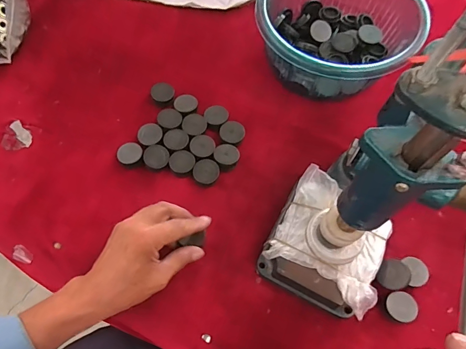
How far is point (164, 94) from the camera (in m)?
0.505
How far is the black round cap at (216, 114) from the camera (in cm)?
50.2
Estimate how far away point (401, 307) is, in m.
0.388
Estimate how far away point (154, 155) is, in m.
0.470
